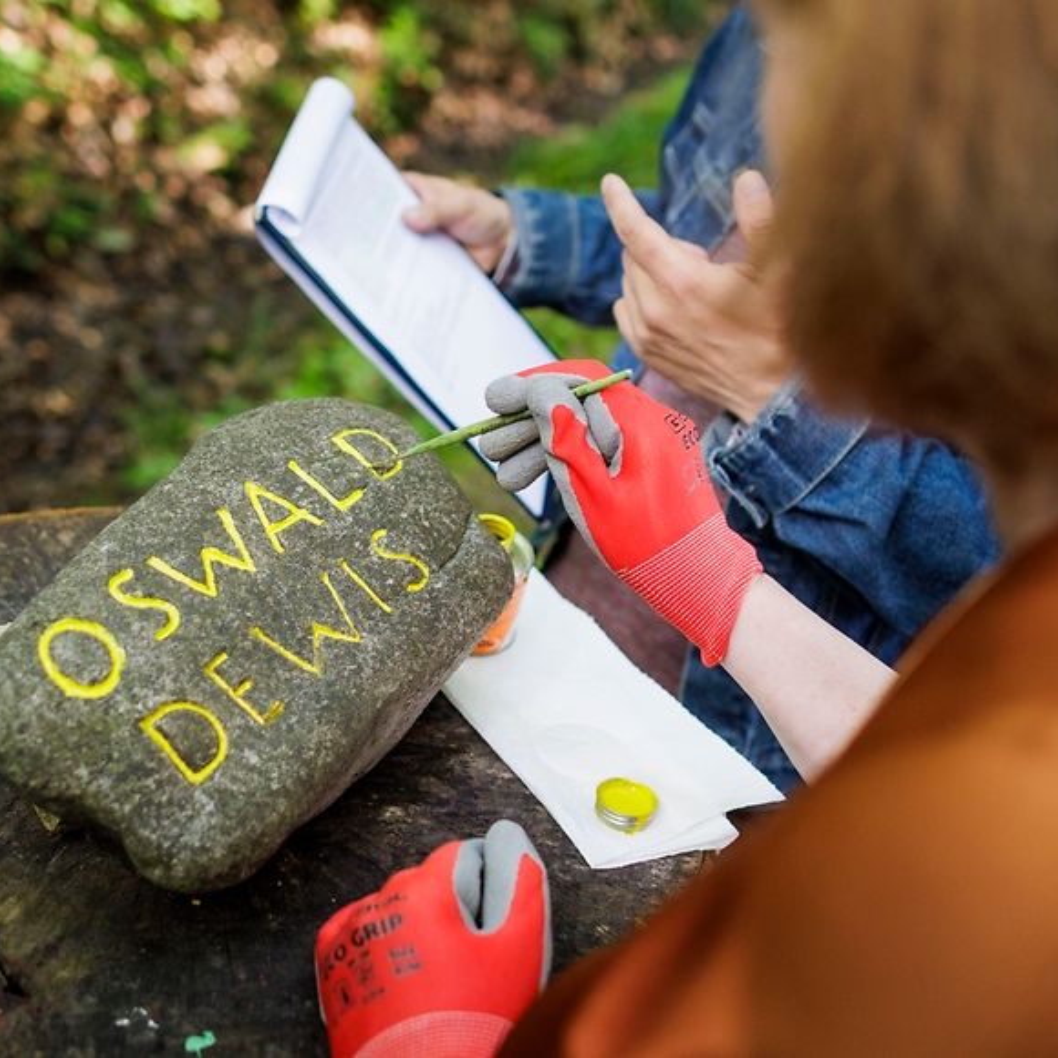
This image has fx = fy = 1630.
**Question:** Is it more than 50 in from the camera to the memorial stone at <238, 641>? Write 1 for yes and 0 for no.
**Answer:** 0

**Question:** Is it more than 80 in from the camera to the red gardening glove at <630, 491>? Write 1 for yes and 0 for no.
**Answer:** 0

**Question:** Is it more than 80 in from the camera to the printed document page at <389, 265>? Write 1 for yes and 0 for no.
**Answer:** 0

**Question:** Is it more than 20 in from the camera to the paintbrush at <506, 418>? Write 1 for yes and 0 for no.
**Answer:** 1

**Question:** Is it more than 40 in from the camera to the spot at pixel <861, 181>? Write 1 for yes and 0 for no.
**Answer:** 0

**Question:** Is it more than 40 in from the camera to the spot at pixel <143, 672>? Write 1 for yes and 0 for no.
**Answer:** 0

